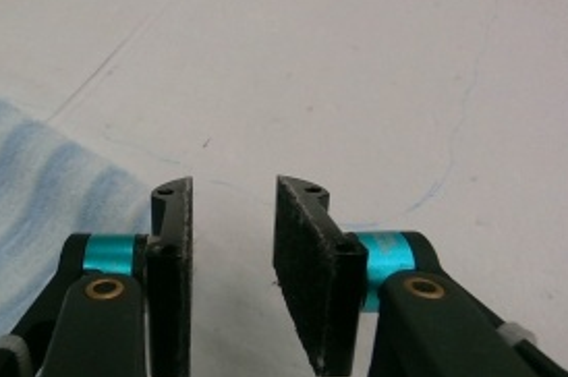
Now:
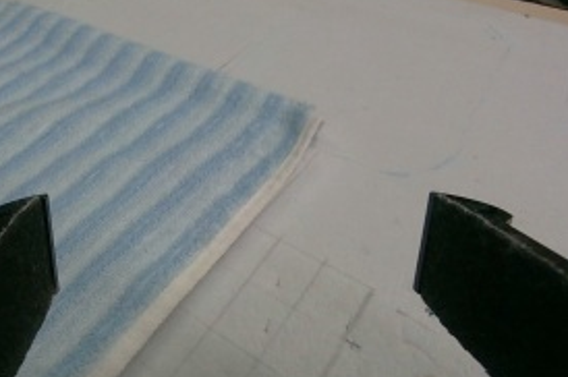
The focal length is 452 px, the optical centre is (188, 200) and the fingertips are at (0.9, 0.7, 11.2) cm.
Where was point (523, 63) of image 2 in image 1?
[527, 0]
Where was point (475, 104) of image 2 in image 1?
[465, 81]
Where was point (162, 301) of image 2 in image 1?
out of view
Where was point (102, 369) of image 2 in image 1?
out of view
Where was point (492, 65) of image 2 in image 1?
[484, 9]
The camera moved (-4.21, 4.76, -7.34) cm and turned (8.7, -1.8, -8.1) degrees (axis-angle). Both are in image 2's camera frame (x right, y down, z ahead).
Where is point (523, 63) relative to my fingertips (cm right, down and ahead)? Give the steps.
Same point in image 1: (527, 0)
Lens distortion: small
With the camera's turn undone = (527, 0) rotated by (-8.7, 1.8, 8.1) degrees = (553, 122)
Parallax in y = 122 - 63 = 59 px
Pixels from centre = 122 - 200 = -78 px
Depth = (focal length × move down - pixels from centre × move ahead) / parallax = (452 × 4.76 - (-78) × (-7.34)) / 59 = (2151.52 - 572.52) / 59 = 1579 / 59 = 26.8 cm
Right of the camera ≈ 20.1 cm
Down from the camera ≈ -8.2 cm
Offset = (right, down, depth) - fingertips = (20.1, -8.2, 26.8) - (0.9, 0.7, 11.2) = (19.2, -8.9, 15.6) cm
Between the fingers? no
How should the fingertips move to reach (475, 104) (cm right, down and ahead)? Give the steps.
Same point in image 1: (465, 81)
Lens distortion: small
With the camera's turn undone = (465, 81) rotated by (-8.7, 1.8, 8.1) degrees = (488, 191)
Parallax in y = 191 - 104 = 87 px
Pixels from centre = 191 - 200 = -9 px
Depth = (focal length × move down - pixels from centre × move ahead) / parallax = (452 × 4.76 - (-9) × (-7.34)) / 87 = (2151.52 - 66.06) / 87 = 2085.46 / 87 = 24.0 cm
Right of the camera ≈ 15.5 cm
Down from the camera ≈ -5.1 cm
Offset = (right, down, depth) - fingertips = (15.5, -5.1, 24.0) - (0.9, 0.7, 11.2) = (14.6, -5.8, 12.8) cm
Between the fingers? no
